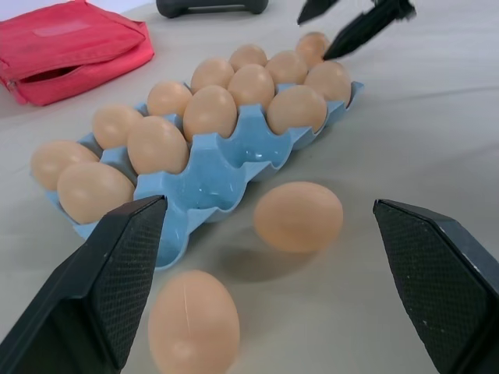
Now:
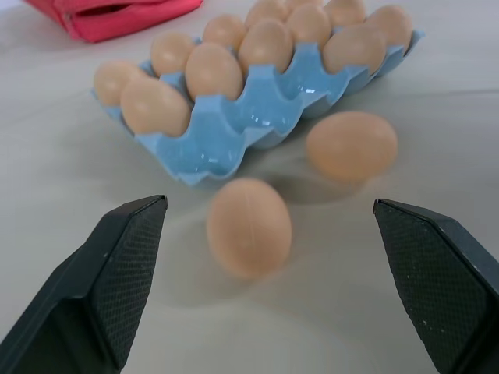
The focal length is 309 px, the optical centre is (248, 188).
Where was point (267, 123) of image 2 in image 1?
[215, 193]
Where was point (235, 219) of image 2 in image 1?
[178, 321]
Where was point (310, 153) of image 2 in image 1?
[260, 223]
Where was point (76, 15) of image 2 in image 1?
[21, 81]
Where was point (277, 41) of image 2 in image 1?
[220, 107]
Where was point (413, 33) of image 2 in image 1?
[353, 85]
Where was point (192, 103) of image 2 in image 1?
[135, 181]
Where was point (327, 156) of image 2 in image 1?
[276, 227]
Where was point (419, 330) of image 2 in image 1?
on the gripper
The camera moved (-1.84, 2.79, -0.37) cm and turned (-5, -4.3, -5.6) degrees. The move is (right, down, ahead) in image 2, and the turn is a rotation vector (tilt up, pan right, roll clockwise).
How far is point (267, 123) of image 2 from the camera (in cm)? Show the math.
Same point in image 1: (215, 193)
Lens distortion: small
With the camera's turn undone = (215, 193) rotated by (5, 4.3, 5.6) degrees = (239, 164)
Parallax in y = 164 − 123 = 41 px
Pixels from centre = 164 − 188 = -24 px
Depth = (focal length × move down − pixels from centre × move ahead) / parallax = (309 × 2.79 − (-24) × (-0.37)) / 41 = (862.11 − 8.88) / 41 = 853.23 / 41 = 20.8 cm
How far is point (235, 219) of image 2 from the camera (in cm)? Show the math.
Same point in image 1: (178, 321)
Lens distortion: small
With the camera's turn undone = (178, 321) rotated by (5, 4.3, 5.6) degrees = (193, 283)
Parallax in y = 283 − 219 = 64 px
Pixels from centre = 283 − 188 = 95 px
Depth = (focal length × move down − pixels from centre × move ahead) / parallax = (309 × 2.79 − 95 × (-0.37)) / 64 = (862.11 − (-35.15)) / 64 = 897.26 / 64 = 14.0 cm
